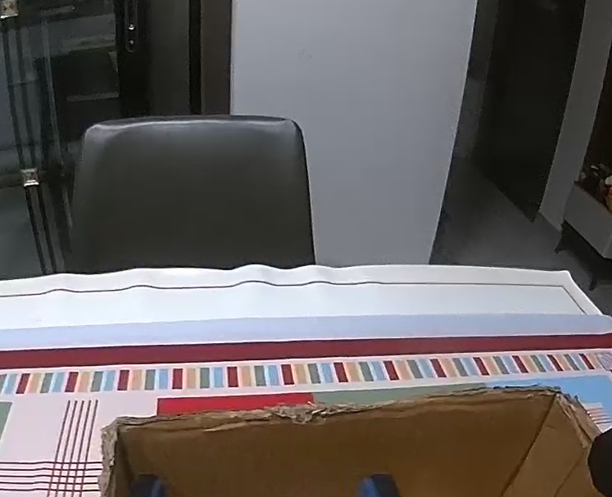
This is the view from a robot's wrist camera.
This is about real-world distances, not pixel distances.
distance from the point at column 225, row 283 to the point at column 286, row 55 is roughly 798 mm
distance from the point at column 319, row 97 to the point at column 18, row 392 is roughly 1028 mm
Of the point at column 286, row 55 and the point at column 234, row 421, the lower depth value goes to the point at column 234, row 421.
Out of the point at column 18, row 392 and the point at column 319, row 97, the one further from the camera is the point at column 319, row 97.
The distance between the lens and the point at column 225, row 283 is 564 mm.
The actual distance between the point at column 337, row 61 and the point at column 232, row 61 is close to 253 mm.
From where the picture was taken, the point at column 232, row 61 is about 1159 mm away.
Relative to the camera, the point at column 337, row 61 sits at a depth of 1194 mm.
